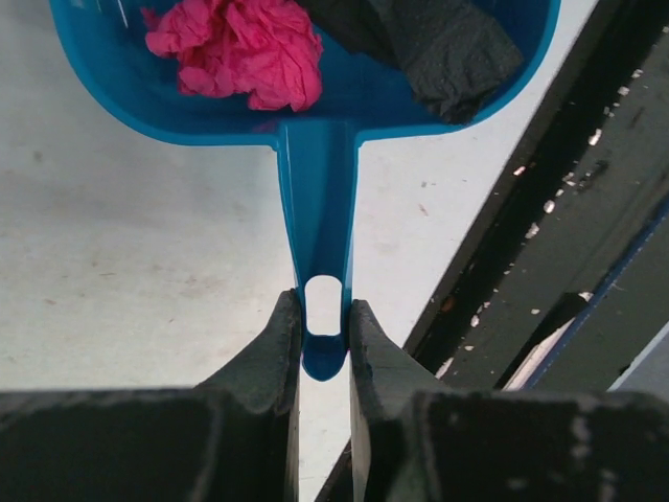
1. Find the depth of the spot at 627,90. (Unit: cm) Round it. Write numbers in words.
Eighteen centimetres.
2. Which lies at a shorter distance from the camera: the spot at 286,316 or the spot at 534,122?
The spot at 286,316.
3. Is the spot at 571,341 nearer to the point the photo was taken from than the spot at 667,134?
Nope.
